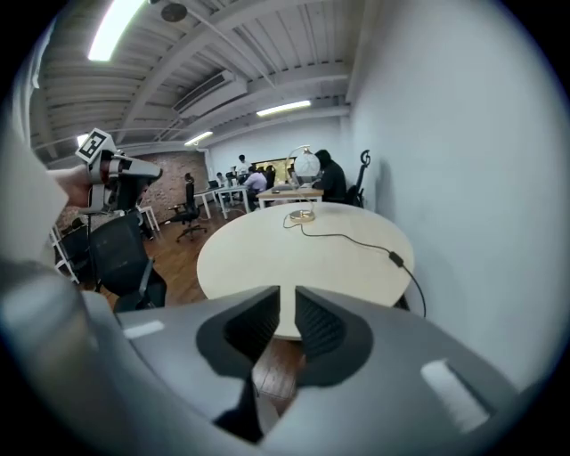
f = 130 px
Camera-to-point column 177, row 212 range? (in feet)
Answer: roughly 7.0 feet
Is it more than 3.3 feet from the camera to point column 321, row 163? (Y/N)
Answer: Y
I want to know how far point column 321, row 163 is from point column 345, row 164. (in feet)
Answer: roughly 7.5 feet
